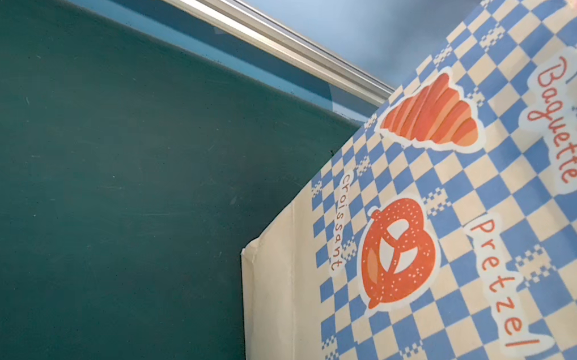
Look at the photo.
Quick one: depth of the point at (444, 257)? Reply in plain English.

It's roughly 16.2cm from the lens.

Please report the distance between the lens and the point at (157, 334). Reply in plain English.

Estimated at 26.1cm.

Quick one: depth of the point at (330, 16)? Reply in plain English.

51.7cm from the camera.

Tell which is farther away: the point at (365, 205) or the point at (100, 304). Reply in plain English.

The point at (100, 304) is the farther one.

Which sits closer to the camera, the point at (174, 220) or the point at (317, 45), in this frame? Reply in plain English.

Pretty sure it's the point at (174, 220).

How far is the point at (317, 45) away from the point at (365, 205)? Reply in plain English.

Roughly 32.5cm in a straight line.

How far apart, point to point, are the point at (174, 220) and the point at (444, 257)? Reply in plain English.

roughly 22.2cm

